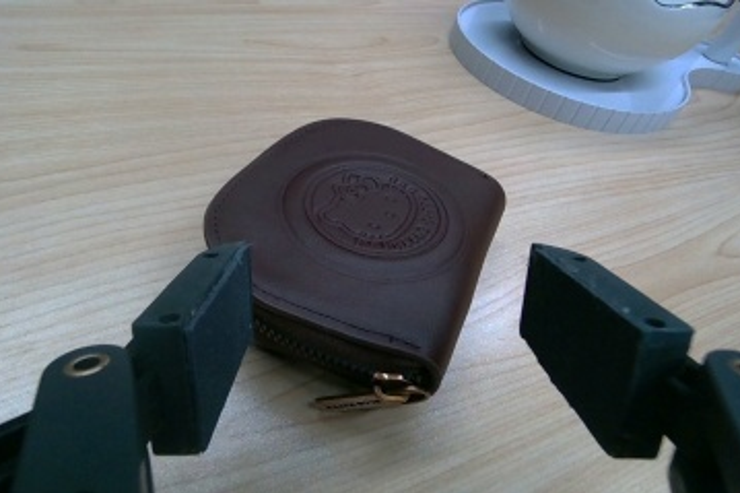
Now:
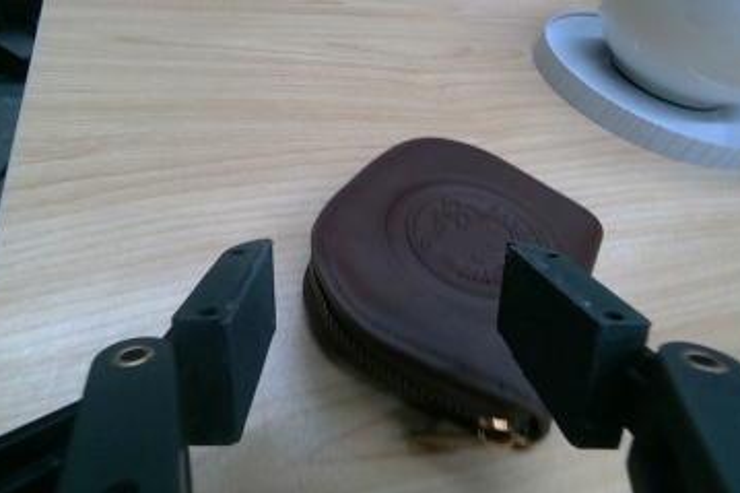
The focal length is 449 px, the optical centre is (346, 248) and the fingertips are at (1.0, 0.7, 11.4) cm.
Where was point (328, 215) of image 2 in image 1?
[224, 198]
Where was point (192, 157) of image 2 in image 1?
[99, 157]
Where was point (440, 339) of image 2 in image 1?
[332, 301]
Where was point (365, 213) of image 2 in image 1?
[263, 193]
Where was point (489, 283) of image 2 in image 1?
[384, 246]
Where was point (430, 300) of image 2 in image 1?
[324, 267]
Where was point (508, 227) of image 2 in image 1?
[406, 195]
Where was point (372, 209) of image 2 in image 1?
[270, 189]
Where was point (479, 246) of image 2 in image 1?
[376, 213]
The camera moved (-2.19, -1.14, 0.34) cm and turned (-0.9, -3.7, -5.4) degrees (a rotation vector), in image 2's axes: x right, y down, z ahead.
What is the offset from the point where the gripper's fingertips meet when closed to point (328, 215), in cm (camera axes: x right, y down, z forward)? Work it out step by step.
Same point in image 1: (224, 198)
Lens distortion: small
Without the rotation = (224, 198) rotated by (0.9, 3.7, 5.4) degrees = (260, 182)
Parallax in x = 260 - 328 = -68 px
Pixels from centre = 260 - 346 = -86 px
Depth = (focal length · move right - pixels from centre · move ahead) / parallax = (449 · (-2.19) - (-86) · 0.34) / (-68) = (-983.31 - (-29.24)) / (-68) = -954.07 / (-68) = 14.0 cm
Right of the camera = (x - centre x) · depth / focal length = (328 - 346) · 14.0 / 449 = -0.6 cm
Down from the camera = (y - centre y) · depth / focal length = (215 - 248) · 14.0 / 449 = -1.0 cm
Offset = (right, down, depth) - fingertips = (-0.6, -1.0, 14.0) - (1.0, 0.7, 11.4) = (-1.6, -1.7, 2.6) cm
If I closed now, would that point be between the fingertips? no
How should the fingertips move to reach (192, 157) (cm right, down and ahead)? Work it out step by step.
Same point in image 1: (99, 157)
Lens distortion: small
Without the rotation = (99, 157) rotated by (0.9, 3.7, 5.4) degrees = (144, 132)
Parallax in x = 144 - 192 = -48 px
Pixels from centre = 144 - 346 = -202 px
Depth = (focal length · move right - pixels from centre · move ahead) / parallax = (449 · (-2.19) - (-202) · 0.34) / (-48) = (-983.31 - (-68.68)) / (-48) = -914.63 / (-48) = 19.1 cm
Right of the camera = (x - centre x) · depth / focal length = (192 - 346) · 19.1 / 449 = -6.6 cm
Down from the camera = (y - centre y) · depth / focal length = (157 - 248) · 19.1 / 449 = -3.9 cm
Offset = (right, down, depth) - fingertips = (-6.6, -3.9, 19.1) - (1.0, 0.7, 11.4) = (-7.6, -4.6, 7.7) cm
If I closed now, would that point be between the fingertips? no
